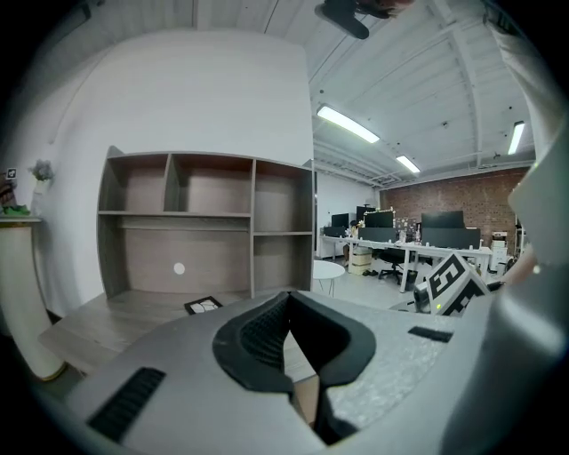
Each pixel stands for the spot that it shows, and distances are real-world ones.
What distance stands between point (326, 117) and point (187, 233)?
2.038 metres

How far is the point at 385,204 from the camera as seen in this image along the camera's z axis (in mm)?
4762

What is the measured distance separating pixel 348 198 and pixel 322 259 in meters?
2.296

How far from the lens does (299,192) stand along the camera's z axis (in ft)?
2.183

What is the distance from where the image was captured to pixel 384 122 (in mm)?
1786

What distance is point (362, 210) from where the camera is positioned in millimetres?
4205

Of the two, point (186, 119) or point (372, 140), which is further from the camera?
point (372, 140)

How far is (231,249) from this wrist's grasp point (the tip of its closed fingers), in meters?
0.525

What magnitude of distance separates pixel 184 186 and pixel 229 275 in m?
0.443

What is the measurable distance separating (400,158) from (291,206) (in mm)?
3471

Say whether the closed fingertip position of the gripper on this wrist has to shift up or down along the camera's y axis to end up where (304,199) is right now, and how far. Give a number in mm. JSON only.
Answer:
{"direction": "up", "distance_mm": 187}

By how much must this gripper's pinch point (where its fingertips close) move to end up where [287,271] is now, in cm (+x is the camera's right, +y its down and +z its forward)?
(-0.6, 17.3, 56.3)

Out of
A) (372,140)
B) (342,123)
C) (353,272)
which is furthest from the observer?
(353,272)

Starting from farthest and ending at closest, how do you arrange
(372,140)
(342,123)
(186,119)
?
(372,140) → (342,123) → (186,119)

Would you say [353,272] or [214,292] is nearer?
[214,292]

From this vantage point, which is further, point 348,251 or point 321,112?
point 348,251

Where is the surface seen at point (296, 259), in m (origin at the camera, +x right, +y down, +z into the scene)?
(0.047, 0.166, 0.676)

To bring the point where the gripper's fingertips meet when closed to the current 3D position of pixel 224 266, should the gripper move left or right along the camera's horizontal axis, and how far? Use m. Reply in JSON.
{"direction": "left", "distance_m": 0.288}

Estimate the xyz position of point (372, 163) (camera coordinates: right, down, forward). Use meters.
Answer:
(2.435, -1.837, 3.291)

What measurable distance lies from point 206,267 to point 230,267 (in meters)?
0.106

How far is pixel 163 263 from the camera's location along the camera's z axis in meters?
0.450

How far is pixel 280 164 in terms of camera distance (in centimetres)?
52.3

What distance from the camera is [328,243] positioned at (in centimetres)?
406.6

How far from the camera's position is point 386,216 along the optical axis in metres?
2.138

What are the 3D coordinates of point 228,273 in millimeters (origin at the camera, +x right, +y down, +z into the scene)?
(-264, 207, 564)

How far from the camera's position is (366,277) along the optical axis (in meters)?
2.575

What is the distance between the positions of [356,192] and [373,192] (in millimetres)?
1127
